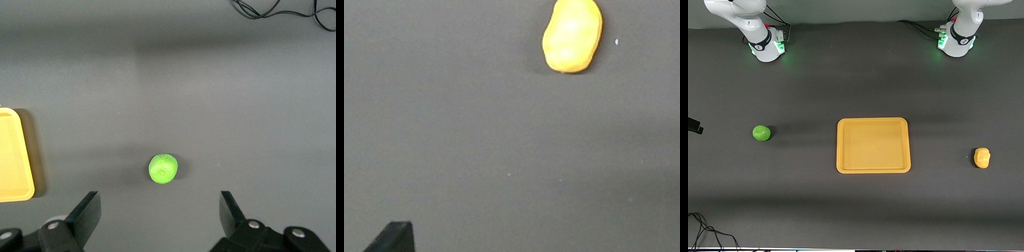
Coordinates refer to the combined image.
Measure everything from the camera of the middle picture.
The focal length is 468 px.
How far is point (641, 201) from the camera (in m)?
0.602
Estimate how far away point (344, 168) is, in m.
0.608
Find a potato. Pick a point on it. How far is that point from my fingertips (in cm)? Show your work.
Where the fingertips would meet: at (552, 250), depth ≈ 16.4 cm
Potato: at (572, 34), depth ≈ 53.0 cm
Ahead = object depth − fingertip depth = 53.0 − 16.4 = 36.6 cm
Right of the fingertips ≈ 0.0 cm
Down from the fingertips ≈ -10.7 cm
Straight-line distance = √(ahead² + right² + down²) = √(36.6² + 0.0² + (-10.7)²) = 38.1 cm
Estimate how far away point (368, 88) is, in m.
0.594
